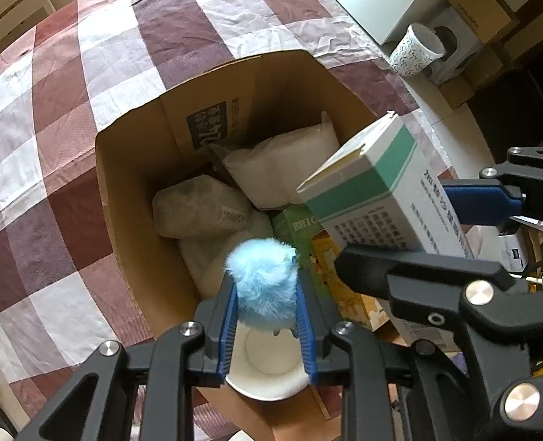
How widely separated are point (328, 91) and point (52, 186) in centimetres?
34.2

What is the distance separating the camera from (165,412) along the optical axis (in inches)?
1.82

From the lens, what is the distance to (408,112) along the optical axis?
0.351m

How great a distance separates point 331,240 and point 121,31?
0.431m

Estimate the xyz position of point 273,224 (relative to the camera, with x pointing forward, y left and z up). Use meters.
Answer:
(0.259, -0.002, -0.004)

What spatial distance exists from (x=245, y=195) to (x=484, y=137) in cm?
189.3

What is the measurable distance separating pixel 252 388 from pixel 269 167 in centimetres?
16.3

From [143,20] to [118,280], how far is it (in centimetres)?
38.9

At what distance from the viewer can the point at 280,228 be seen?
24.3cm

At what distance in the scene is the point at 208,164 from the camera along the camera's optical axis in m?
0.248

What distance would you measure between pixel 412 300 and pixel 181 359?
2.67 inches

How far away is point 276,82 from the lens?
17.3cm

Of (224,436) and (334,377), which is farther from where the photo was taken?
(224,436)

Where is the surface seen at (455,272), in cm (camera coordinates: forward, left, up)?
(6.4, -5.4, -1.6)

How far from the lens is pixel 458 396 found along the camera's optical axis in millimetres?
46

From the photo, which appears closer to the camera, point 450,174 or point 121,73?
point 121,73

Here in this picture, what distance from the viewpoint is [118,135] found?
140 mm

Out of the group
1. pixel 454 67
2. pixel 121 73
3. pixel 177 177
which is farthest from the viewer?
pixel 454 67

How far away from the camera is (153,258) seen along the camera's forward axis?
170mm

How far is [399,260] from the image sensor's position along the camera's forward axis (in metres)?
0.079

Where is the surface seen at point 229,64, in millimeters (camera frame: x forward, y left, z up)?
(139, 25, 93)

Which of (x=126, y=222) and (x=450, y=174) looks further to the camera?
(x=450, y=174)

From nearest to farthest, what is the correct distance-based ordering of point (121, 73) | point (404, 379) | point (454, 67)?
point (404, 379) → point (121, 73) → point (454, 67)
